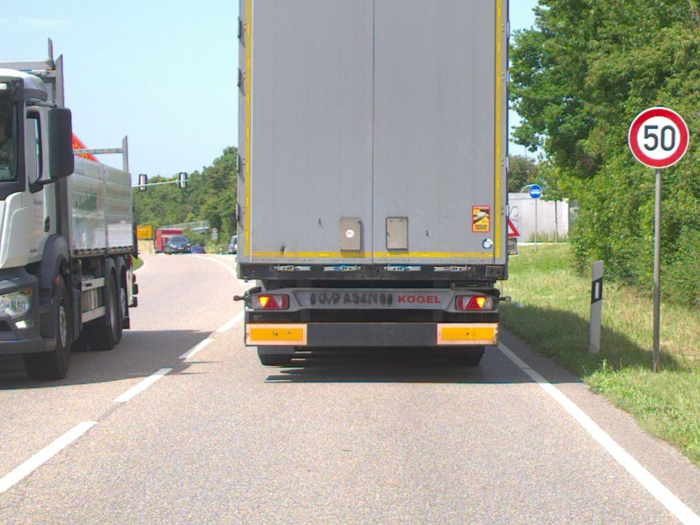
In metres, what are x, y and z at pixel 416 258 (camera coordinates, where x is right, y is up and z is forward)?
(0.60, 0.04, 18.91)

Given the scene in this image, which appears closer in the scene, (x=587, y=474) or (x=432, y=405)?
(x=587, y=474)

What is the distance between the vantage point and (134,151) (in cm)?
2993

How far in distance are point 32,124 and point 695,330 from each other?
9219mm

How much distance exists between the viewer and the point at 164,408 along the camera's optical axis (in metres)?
17.0

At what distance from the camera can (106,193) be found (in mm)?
22899

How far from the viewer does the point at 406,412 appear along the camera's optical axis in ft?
54.5

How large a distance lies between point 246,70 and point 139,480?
7144mm

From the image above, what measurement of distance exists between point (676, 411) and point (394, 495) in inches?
197

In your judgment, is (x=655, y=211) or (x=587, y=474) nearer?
(x=587, y=474)

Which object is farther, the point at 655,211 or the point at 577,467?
the point at 655,211

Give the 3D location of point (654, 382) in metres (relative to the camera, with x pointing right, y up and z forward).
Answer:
(2.71, -1.07, 18.48)

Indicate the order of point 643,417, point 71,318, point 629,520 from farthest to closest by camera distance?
1. point 71,318
2. point 643,417
3. point 629,520

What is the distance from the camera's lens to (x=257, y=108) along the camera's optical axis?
18.6m

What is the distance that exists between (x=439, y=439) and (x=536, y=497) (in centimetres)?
300

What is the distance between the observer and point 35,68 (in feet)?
74.7

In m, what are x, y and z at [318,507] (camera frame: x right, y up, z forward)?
(-0.17, -1.30, 11.19)

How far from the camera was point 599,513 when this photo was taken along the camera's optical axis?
11.0 meters

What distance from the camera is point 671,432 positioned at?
14873 millimetres

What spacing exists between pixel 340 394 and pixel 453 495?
6.65 m

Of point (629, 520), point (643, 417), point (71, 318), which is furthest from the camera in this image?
point (71, 318)

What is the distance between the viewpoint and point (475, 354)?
838 inches

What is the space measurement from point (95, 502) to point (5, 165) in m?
10.3
